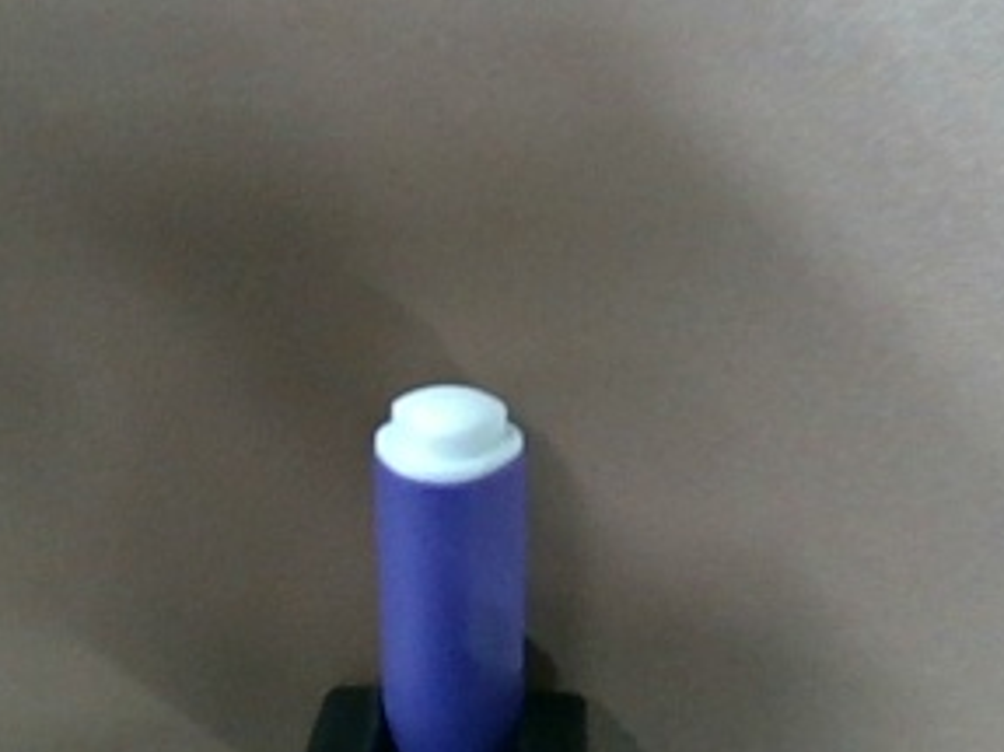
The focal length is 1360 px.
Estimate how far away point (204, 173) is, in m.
0.137
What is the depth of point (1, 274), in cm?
14.0
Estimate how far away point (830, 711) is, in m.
0.154
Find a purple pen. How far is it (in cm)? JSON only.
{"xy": [449, 449], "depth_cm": 13.5}
